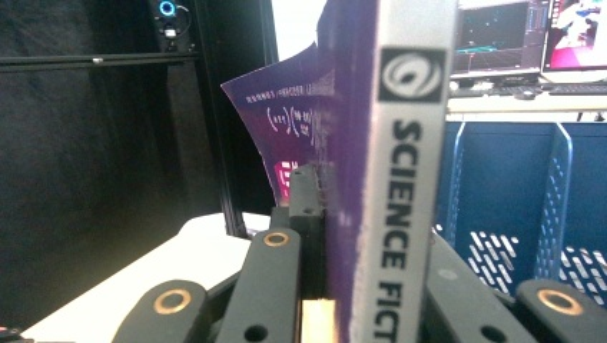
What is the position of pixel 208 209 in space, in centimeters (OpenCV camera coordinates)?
(-52.1, 20.7, 172.7)

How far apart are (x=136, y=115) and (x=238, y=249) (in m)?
0.980

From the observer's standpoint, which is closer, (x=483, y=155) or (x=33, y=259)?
(x=483, y=155)

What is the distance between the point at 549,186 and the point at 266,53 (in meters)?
1.313

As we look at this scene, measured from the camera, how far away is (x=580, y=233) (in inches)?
12.65

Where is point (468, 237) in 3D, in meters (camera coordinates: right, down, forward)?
(0.204, 0.081, 0.379)

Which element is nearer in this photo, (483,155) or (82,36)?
(483,155)

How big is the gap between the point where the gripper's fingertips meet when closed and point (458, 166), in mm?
281

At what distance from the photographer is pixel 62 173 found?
1.103 m

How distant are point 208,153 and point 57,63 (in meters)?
0.741

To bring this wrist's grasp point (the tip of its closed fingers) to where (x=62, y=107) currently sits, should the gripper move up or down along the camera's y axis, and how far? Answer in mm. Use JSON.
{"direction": "up", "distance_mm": 235}

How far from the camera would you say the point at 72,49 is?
1.102m

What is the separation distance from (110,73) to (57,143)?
1.097ft

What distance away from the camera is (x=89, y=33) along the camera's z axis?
3.753ft

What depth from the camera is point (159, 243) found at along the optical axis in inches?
59.42

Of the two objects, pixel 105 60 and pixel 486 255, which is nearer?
pixel 486 255

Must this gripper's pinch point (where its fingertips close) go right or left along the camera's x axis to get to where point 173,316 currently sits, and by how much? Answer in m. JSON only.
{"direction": "left", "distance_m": 0.031}

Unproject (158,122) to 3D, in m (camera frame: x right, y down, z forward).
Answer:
(-0.659, -0.230, 1.419)

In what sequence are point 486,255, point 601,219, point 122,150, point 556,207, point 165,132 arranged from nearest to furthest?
point 556,207 < point 601,219 < point 486,255 < point 122,150 < point 165,132

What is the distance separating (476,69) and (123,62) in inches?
64.82

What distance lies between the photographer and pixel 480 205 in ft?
1.178

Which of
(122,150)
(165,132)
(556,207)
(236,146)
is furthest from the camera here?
(236,146)

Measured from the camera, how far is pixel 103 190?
1.235 meters

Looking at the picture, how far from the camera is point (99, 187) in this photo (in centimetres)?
121.9

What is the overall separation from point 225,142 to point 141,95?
0.445 m

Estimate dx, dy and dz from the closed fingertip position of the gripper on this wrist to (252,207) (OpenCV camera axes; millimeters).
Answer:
(-283, 191, 1616)

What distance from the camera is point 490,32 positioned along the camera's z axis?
60.30 inches
